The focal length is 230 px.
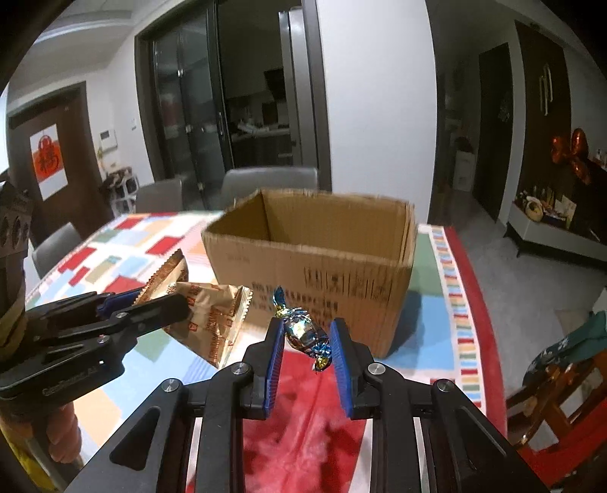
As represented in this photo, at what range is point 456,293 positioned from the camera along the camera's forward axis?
0.34 metres

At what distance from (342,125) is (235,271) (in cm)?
116.9

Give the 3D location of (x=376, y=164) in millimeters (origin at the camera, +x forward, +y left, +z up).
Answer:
(1197, -387, 545)

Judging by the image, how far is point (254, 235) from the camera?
1.211 ft

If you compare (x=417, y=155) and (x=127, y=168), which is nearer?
(x=417, y=155)

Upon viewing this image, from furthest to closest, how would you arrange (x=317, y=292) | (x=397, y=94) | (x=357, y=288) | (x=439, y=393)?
(x=397, y=94), (x=317, y=292), (x=357, y=288), (x=439, y=393)

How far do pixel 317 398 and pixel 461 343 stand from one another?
213 millimetres

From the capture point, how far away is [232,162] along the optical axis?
1543mm

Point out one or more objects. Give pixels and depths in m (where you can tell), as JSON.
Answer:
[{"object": "open brown cardboard box", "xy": [315, 257], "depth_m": 0.206}, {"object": "wooden chair", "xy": [561, 379]}]

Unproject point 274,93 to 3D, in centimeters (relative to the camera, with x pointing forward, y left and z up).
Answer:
(301.6, 52.3, 267.5)

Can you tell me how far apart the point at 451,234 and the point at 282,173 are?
0.52 m

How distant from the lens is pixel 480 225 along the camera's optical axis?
77.74 inches

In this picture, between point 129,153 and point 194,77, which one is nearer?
point 194,77

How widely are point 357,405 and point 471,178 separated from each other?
3655 millimetres

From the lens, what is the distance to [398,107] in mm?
963

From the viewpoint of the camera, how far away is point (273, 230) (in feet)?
1.31

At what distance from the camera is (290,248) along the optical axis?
0.702 ft

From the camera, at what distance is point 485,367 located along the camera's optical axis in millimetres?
222
